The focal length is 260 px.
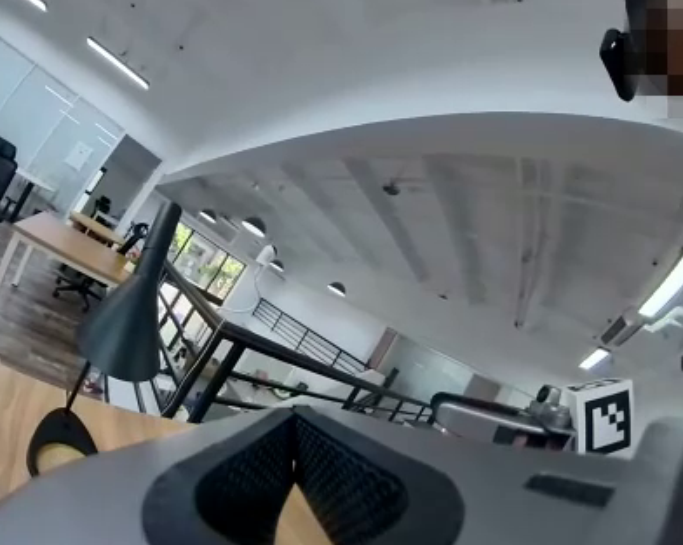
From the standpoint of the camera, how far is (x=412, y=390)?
6.07m

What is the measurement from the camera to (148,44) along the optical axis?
2.65m

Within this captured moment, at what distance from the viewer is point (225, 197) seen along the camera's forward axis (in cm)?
603.7

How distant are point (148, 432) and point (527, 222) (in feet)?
11.87

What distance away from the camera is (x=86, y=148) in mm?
2870

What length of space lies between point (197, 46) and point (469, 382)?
26.711ft

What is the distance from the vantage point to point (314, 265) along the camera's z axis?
6.91 metres

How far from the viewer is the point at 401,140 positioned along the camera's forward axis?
1160 millimetres

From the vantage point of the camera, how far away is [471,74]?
1.03 metres

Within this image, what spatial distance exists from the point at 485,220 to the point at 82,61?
6.55 m

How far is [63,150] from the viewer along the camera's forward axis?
2579mm

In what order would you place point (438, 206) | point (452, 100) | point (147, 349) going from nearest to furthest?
point (147, 349) < point (452, 100) < point (438, 206)

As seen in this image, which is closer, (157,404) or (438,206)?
(157,404)

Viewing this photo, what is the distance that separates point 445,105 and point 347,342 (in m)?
6.29

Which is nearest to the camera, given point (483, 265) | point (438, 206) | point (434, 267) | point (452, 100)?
point (452, 100)

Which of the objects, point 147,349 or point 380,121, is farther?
point 380,121

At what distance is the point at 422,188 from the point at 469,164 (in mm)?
777

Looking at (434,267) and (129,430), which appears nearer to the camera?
(129,430)

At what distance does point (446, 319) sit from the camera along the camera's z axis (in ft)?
19.29

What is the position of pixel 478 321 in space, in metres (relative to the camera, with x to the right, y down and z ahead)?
(3.043, 1.059, 5.661)

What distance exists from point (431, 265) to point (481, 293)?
1.12 m

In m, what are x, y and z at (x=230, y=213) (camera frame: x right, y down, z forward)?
(-2.777, -1.537, 6.176)

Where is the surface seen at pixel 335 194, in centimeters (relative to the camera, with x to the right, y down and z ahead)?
(-7.8, -133.8, 440.5)
